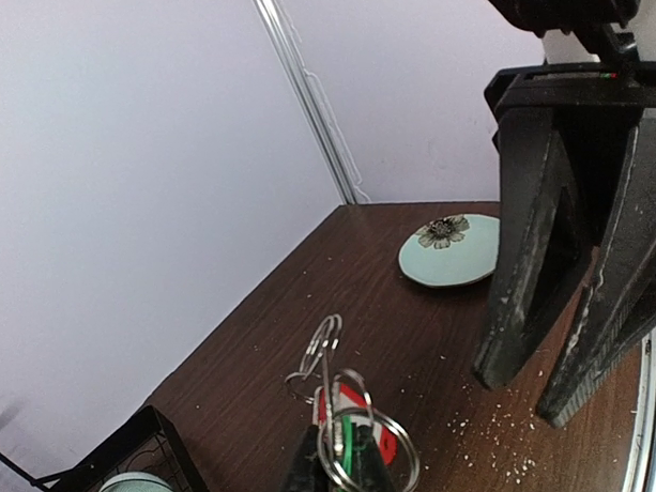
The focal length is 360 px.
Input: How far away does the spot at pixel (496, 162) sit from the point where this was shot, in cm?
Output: Roughly 67.9 cm.
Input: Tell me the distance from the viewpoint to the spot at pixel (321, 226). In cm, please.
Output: Roughly 89.2 cm.
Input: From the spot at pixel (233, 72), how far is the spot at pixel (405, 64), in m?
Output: Roughly 0.366 m.
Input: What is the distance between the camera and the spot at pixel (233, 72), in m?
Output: Roughly 0.710 m.
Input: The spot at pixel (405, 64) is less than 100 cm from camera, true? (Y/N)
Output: Y.
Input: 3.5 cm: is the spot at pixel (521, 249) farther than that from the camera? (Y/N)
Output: Y.
